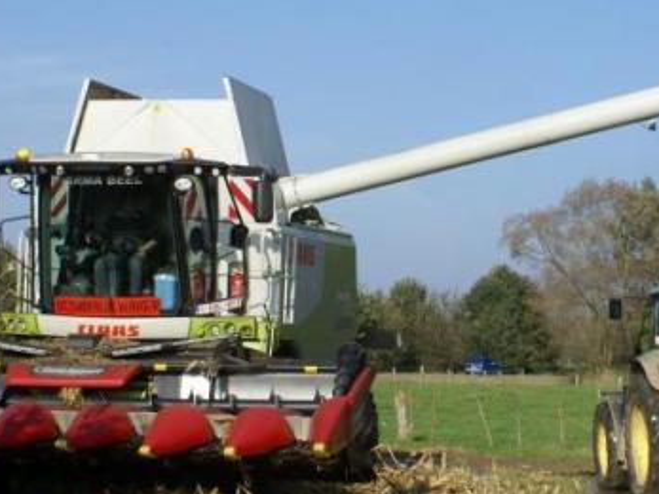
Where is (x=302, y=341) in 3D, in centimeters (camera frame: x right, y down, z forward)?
(-22, 79, 1311)

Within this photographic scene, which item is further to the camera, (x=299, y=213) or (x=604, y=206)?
(x=604, y=206)

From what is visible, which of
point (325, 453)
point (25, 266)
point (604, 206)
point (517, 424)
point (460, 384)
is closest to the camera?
point (325, 453)

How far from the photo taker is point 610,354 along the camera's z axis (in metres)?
51.4

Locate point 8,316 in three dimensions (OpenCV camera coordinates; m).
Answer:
(-2.38, 0.52, 11.75)

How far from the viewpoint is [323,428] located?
9746mm

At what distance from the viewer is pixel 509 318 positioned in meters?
65.3

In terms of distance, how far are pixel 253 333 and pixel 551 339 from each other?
5219 centimetres

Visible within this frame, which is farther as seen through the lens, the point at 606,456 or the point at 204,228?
the point at 606,456

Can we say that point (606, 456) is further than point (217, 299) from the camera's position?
Yes

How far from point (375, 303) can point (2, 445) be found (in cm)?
5596

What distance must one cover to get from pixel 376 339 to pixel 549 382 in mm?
37083

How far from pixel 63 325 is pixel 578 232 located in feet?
160

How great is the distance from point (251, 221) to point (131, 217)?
91 centimetres

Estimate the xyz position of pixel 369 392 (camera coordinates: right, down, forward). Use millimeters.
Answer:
(284, 1032, 11053)

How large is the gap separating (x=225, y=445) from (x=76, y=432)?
3.16ft

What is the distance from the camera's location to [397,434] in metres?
26.8

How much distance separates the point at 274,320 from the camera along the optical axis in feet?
39.9

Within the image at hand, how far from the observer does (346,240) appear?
15.3 m

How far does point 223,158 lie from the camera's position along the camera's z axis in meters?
14.0

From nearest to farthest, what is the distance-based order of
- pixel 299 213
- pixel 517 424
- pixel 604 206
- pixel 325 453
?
pixel 325 453
pixel 299 213
pixel 517 424
pixel 604 206

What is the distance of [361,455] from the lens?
11.3 metres

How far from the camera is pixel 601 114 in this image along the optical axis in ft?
57.3
